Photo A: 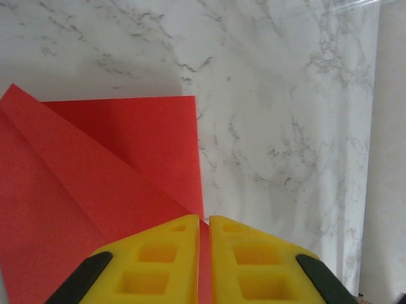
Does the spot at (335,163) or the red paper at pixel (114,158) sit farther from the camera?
The farther one is the spot at (335,163).
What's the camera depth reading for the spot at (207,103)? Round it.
It's 15 cm away.
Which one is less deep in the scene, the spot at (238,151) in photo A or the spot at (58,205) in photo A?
Should be the spot at (58,205) in photo A.
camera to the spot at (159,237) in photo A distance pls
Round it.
7 cm.
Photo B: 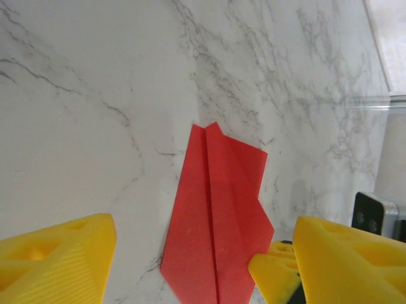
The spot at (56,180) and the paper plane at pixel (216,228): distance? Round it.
The distance is about 12 cm.
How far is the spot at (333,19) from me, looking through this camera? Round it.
I'd estimate 33 cm.
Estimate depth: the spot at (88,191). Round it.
It's about 12 cm away.
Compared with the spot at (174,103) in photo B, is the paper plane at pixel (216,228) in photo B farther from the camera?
Yes.
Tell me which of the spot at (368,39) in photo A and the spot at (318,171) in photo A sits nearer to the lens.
The spot at (318,171) in photo A.
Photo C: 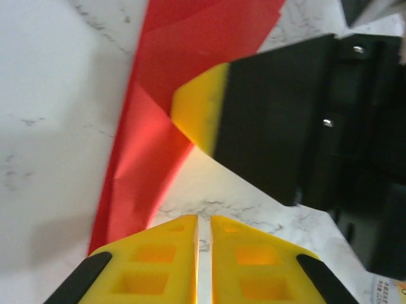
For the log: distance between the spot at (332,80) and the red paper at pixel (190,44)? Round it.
Roughly 8 cm.
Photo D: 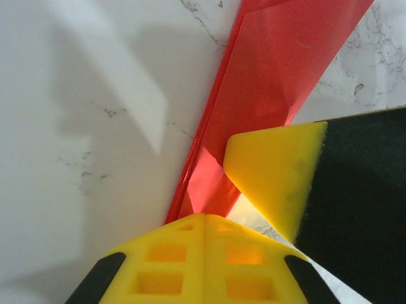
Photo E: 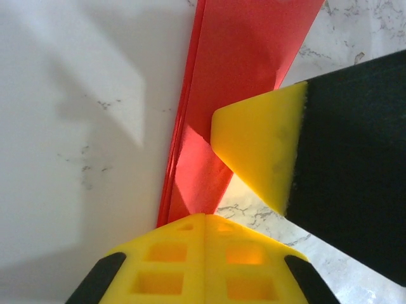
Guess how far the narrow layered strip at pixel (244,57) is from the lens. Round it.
10 cm, roughly.
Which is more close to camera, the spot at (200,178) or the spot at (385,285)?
The spot at (200,178), it seems.
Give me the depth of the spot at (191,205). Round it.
The camera is 9 cm from the spot at (191,205).
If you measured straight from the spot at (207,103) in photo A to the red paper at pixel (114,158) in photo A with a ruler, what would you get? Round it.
About 7 cm, straight-line.
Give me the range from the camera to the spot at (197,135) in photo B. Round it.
I'd estimate 17 cm.
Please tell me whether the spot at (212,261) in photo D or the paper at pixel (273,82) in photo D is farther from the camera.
The paper at pixel (273,82) in photo D, I'd say.
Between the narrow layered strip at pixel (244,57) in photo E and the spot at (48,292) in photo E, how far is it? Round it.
Roughly 10 cm in a straight line.
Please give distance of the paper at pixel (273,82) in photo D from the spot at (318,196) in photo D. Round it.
Somewhere around 6 cm.
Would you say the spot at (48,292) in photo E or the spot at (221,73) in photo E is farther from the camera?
The spot at (221,73) in photo E, by depth.
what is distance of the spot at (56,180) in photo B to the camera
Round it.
I'd say 11 cm.
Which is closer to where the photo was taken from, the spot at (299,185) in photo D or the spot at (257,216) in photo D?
I'd say the spot at (299,185) in photo D.
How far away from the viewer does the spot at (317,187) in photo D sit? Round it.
Roughly 6 cm from the viewpoint.
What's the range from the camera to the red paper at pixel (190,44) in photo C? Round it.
About 13 cm from the camera.
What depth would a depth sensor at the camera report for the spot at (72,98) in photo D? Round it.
Estimated at 7 cm.
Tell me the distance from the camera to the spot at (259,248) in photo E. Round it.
Roughly 7 cm.
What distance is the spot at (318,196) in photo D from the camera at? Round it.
The spot at (318,196) in photo D sits about 6 cm away.
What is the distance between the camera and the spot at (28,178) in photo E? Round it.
Around 6 cm.
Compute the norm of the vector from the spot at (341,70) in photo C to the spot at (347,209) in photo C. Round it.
Estimated: 5 cm.
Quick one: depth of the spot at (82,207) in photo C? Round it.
That's 10 cm.
